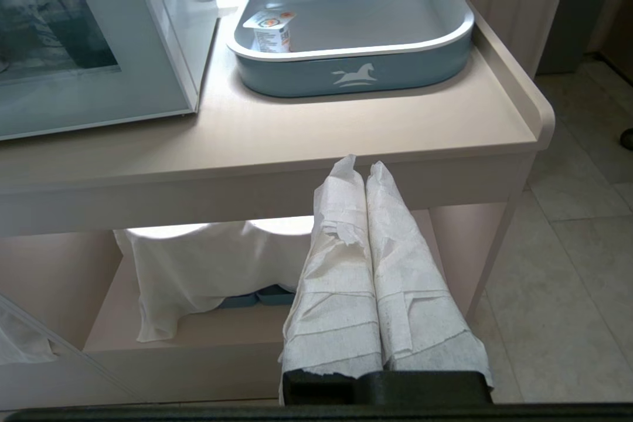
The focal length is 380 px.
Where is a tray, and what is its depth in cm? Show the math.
Pixel: (340, 51)
Edges: (230, 48), (469, 48)
Size in the image = 469 − 230 = 239 px
Physical size ≈ 31.7 cm
Depth = focal length × physical size / size in the image = 380 × 31.7 / 239 = 50.4 cm
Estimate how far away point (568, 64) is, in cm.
202.7
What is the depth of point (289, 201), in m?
0.472
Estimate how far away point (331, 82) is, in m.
0.495
